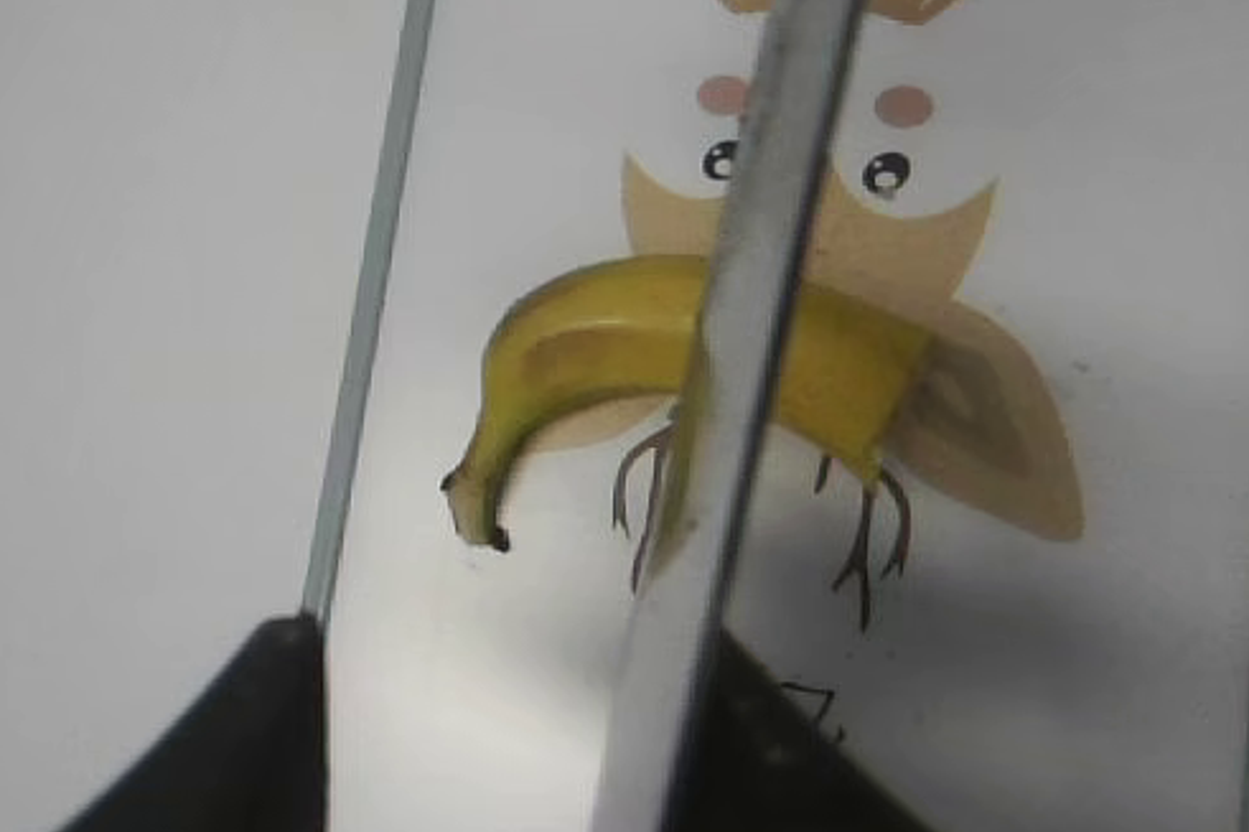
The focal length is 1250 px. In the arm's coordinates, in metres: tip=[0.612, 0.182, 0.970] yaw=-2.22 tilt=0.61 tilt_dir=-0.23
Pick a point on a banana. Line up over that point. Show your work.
Banana: at (604, 334)
Going straight down, the gripper lands at: (690, 669)
Offset right in the image ≈ -0.014 m
Offset up in the image ≈ 0.075 m
Image right, in the arm's axes = (cos(yaw), sin(yaw)) = (cos(-2.22), sin(-2.22)) = (-0.605, -0.797)
Image up, in the arm's axes = (-sin(yaw), cos(yaw)) = (0.797, -0.605)
Move = offset right · image right + offset up · image up = -0.014 · (-0.605, -0.797) + 0.075 · (0.797, -0.605) = (0.068, -0.034) m
Target = tip + move = (0.612, 0.182) + (0.068, -0.034) = (0.680, 0.148) m
Distance to move = √(0.068² + (-0.034)²) = 0.076 m
Lined up before the move (within 0.02 m)? 0.076 ≥ 0.02, so no
